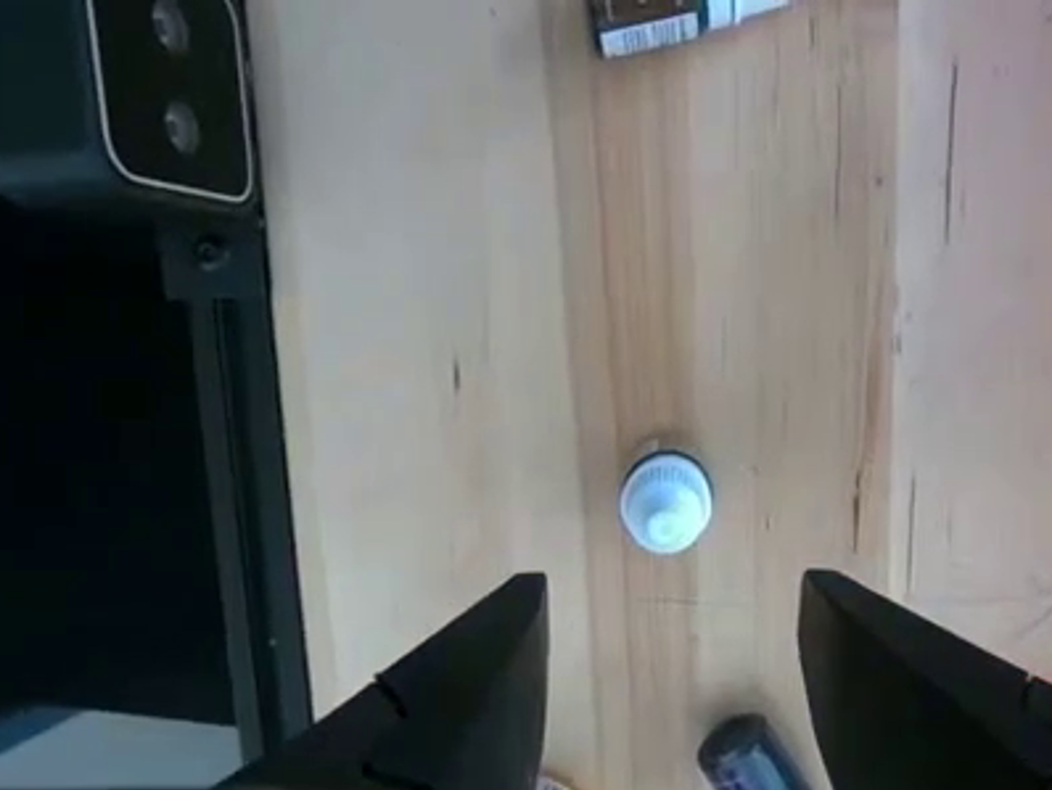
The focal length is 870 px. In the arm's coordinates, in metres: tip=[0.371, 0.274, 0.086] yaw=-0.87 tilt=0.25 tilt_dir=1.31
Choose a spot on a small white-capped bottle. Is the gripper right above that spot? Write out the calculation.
Small white-capped bottle: at (662, 503)
Going straight down, the gripper lands at: (712, 521)
Error right in the picture ≈ -0.009 m
Error up in the picture ≈ 0.004 m
Picture right, in the arm's axes = (cos(yaw), sin(yaw)) = (cos(-0.87), sin(-0.87)) = (0.645, -0.764)
Picture up, in the arm's axes = (-sin(yaw), cos(yaw)) = (0.764, 0.645)
Move = error right × picture right + error up × picture up = -0.009 × (0.645, -0.764) + 0.004 × (0.764, 0.645) = (-0.003, 0.009) m
New position = tip + move = (0.371, 0.274) + (-0.003, 0.009) = (0.368, 0.283) m
Distance to move = √((-0.003)² + 0.009²) = 0.009 m
Lined up (within 0.02 m)? 0.009 < 0.02, so yes
